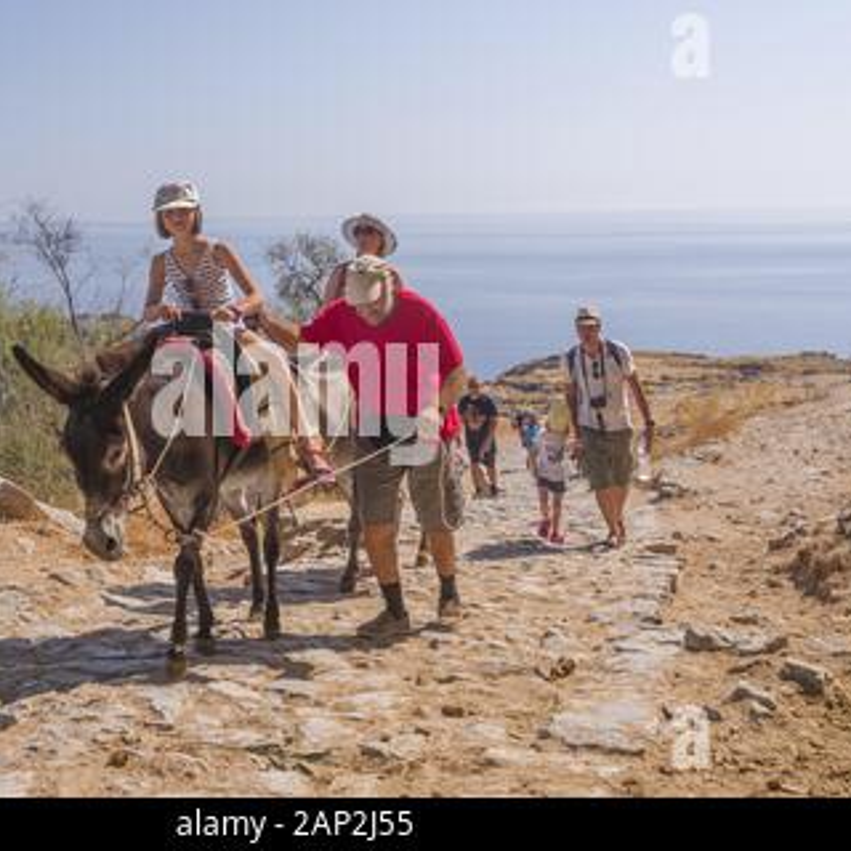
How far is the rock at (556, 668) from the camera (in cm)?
725.0
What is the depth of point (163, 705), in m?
6.578
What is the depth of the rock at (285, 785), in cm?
531.8
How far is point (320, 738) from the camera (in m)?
5.914
